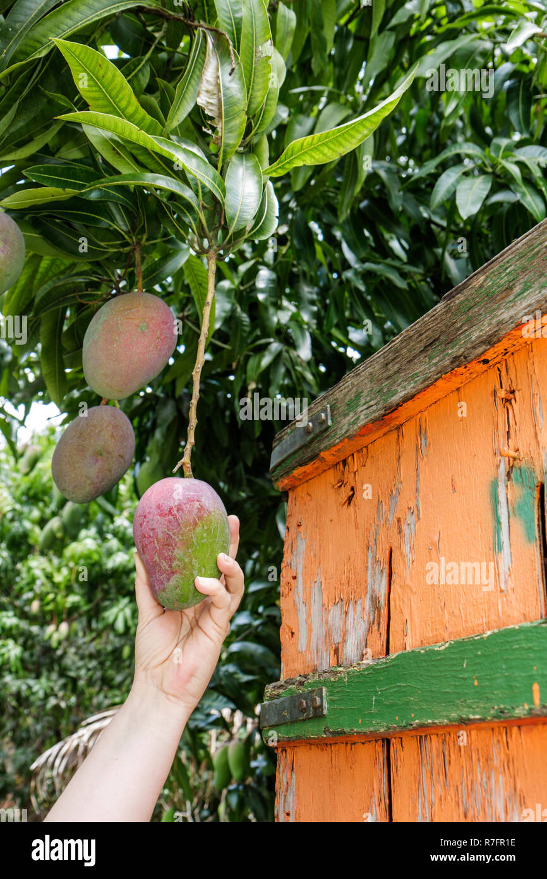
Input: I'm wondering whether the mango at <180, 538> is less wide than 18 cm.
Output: yes
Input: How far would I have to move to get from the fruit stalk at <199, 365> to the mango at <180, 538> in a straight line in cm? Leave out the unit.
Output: 15.4
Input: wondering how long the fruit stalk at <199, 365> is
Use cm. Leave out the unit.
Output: 20.0
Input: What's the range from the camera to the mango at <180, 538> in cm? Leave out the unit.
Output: 92.6
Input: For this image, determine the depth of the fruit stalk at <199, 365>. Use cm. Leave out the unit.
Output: 90.9
